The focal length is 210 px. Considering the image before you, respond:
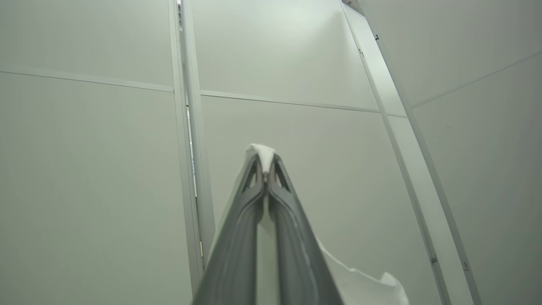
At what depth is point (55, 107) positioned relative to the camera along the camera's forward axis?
1.315 ft

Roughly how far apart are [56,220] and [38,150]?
13.6 cm

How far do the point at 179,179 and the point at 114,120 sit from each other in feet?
0.628

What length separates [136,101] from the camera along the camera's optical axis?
47.8 cm

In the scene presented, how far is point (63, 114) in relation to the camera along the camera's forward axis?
1.329 ft

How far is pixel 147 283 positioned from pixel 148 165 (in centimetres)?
23.9

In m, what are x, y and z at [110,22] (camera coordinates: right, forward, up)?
(-0.406, 0.505, 0.310)

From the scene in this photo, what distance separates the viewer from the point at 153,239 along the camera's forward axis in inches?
16.79

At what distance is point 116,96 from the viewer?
1.511 feet

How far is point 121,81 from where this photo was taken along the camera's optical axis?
0.475 meters

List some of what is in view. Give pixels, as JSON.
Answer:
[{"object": "garment", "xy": [262, 153]}]

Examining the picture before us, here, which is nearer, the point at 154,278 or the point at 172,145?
the point at 154,278

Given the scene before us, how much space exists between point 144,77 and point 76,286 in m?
0.450

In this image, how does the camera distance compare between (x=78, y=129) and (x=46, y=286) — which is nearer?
(x=46, y=286)

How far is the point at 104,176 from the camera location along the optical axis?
0.415 metres

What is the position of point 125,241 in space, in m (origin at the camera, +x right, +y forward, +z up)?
(-0.290, 0.405, -0.192)

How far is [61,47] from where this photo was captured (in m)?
0.438
